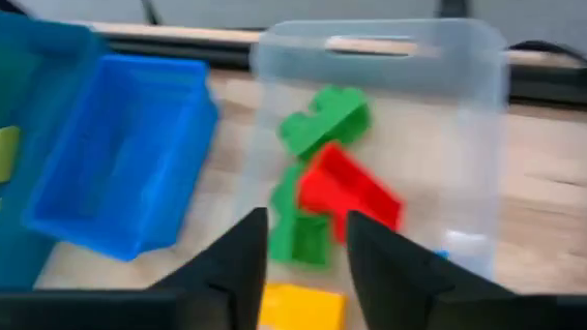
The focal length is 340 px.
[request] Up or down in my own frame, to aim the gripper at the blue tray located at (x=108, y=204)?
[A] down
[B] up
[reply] [A] down
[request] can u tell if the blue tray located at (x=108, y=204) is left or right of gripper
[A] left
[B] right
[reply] [A] left
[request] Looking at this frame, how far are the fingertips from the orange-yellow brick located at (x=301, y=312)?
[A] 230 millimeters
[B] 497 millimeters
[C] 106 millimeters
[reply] [C] 106 millimeters
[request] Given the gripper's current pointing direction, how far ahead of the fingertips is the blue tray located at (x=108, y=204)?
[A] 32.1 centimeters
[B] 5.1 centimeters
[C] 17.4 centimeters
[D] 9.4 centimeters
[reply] [C] 17.4 centimeters
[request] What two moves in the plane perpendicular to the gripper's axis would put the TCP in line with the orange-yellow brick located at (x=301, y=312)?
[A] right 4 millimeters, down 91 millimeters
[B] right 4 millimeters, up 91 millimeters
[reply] [A] right 4 millimeters, down 91 millimeters
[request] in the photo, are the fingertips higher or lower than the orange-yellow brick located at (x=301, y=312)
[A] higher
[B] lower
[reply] [A] higher
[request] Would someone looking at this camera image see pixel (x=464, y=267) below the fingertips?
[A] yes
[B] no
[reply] [A] yes
